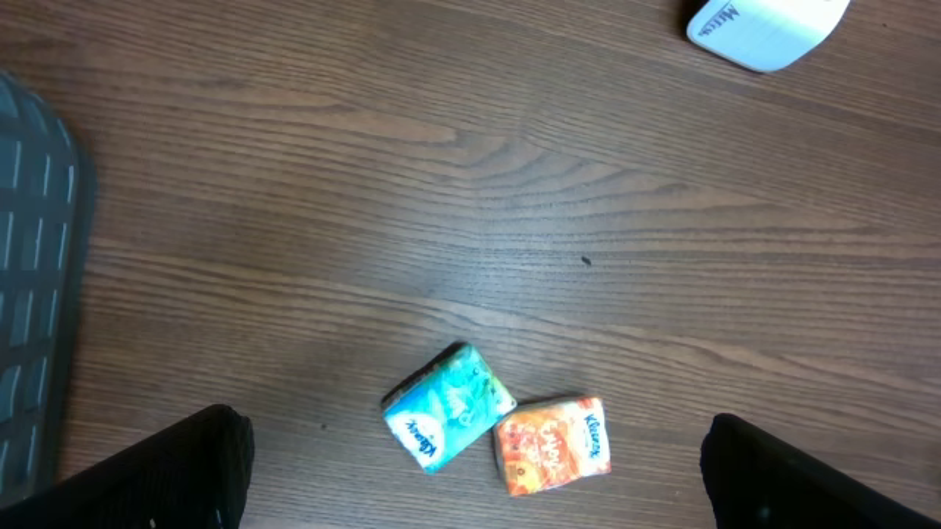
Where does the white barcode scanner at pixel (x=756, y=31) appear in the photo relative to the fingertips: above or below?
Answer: above
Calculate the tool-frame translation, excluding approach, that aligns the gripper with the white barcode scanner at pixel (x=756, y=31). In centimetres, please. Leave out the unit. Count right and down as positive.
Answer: (20.6, -7.4)
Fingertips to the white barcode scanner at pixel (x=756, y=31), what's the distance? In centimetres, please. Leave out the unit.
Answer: 38.2
